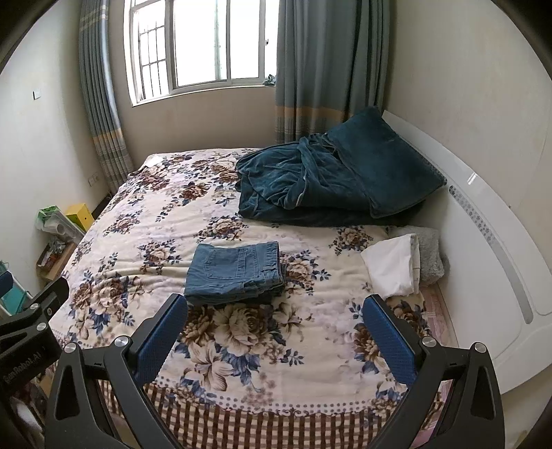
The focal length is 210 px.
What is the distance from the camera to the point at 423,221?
3.462 ft

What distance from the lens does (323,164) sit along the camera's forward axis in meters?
1.179

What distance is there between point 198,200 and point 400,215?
1.235m

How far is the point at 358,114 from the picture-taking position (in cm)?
125.0

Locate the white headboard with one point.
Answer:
(483, 225)

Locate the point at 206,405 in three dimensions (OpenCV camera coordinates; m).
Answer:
(-0.219, 0.550, 0.490)

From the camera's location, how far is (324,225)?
1.088m

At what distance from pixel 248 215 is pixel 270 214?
0.123m

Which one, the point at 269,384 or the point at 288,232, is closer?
the point at 269,384

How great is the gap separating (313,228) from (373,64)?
5.353 ft

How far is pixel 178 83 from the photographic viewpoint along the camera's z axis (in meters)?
1.722

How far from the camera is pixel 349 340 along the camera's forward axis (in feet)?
2.202

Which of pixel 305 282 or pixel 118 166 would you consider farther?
pixel 118 166

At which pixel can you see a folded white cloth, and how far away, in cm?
(393, 266), 79.4 cm

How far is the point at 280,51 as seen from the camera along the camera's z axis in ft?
4.254

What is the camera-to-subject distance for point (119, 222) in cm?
111.5

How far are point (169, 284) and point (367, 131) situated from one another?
55.24 inches

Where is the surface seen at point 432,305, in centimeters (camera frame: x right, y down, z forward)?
(75.8, 34.4, 77.0)

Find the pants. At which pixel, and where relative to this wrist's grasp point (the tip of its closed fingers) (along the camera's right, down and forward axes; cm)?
[236,271], offset (-14.4, 10.5, 65.1)

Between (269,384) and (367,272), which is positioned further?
(367,272)
